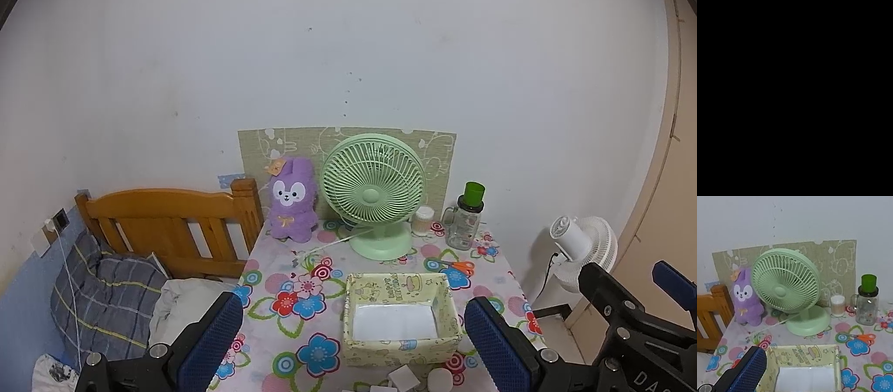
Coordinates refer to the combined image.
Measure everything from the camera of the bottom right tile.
Measured from the camera, the surface at (779, 351) is 53.1 cm away.
The surface at (820, 361) has a depth from the camera of 52.6 cm.
The scene depth at the surface at (768, 291) is 57.3 cm.
The surface at (859, 277) is at a depth of 73.7 cm.
Between the surface at (859, 277) and the surface at (820, 361), the distance is 38.5 cm.
Seen from the camera, of the surface at (721, 333) and the surface at (838, 329) the further one is the surface at (721, 333).
